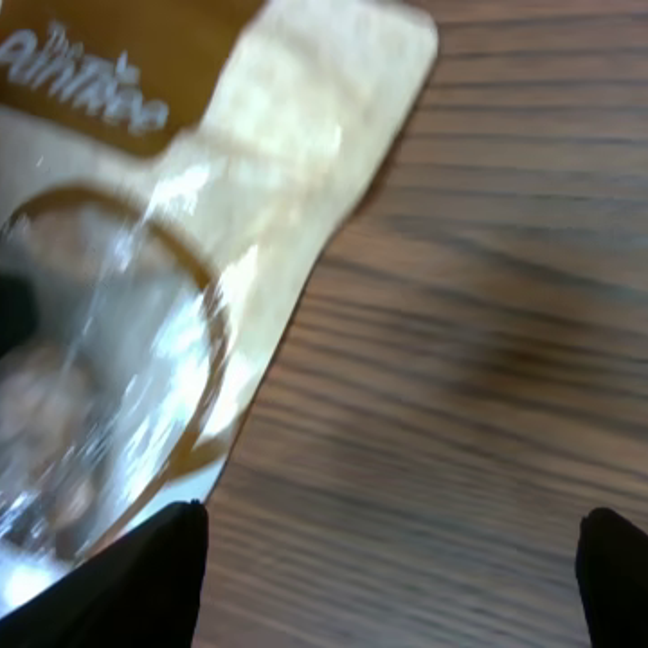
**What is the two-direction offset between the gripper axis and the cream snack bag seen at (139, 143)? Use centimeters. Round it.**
Left 7 cm, up 5 cm.

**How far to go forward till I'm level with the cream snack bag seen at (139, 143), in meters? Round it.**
0.09 m.

